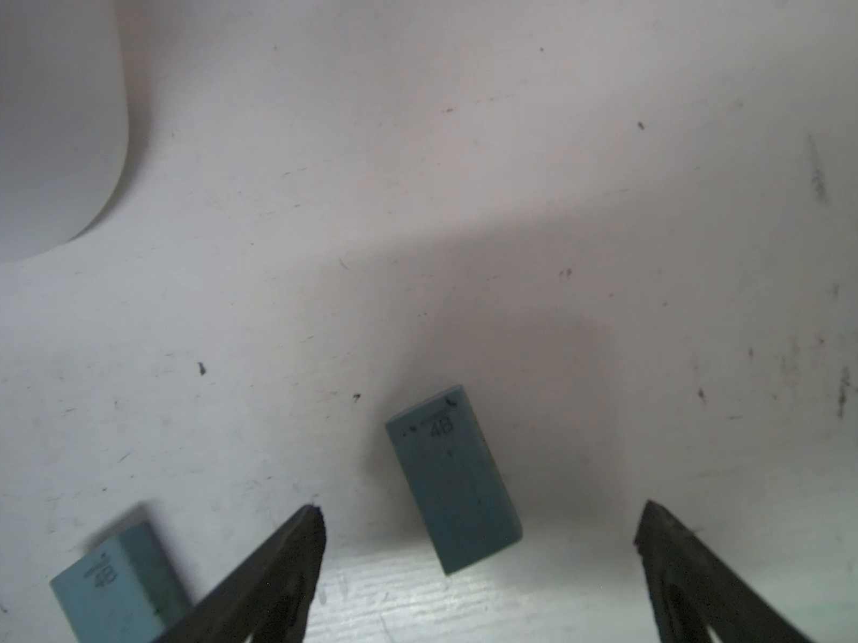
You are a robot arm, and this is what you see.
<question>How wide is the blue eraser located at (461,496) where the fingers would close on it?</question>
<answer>Around 1.0 inches.</answer>
